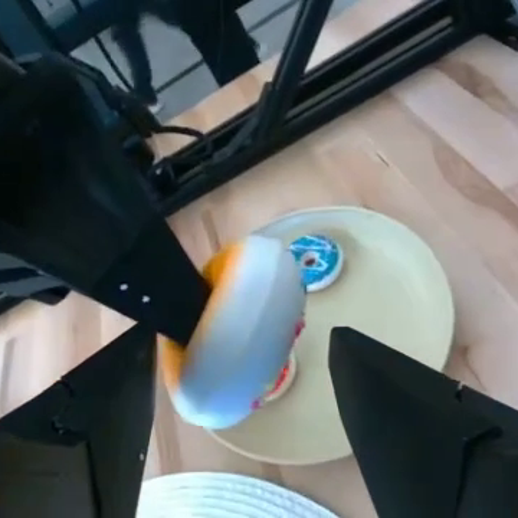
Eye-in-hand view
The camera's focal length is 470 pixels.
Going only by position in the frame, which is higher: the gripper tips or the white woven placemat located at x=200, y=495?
The gripper tips.
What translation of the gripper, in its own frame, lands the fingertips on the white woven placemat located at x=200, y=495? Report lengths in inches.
0.6 left, 8.0 down, 5.8 forward
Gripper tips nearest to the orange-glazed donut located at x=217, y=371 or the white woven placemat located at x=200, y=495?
orange-glazed donut
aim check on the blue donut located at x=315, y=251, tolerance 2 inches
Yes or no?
No.
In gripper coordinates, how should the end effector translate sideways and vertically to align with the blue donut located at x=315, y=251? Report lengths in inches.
2.9 right, 2.4 down
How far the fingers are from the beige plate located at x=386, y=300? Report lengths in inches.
9.7
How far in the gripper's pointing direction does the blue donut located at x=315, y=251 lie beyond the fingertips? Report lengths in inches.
9.9
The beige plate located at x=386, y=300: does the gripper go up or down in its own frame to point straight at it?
down
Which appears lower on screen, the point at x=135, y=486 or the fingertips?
The point at x=135, y=486.
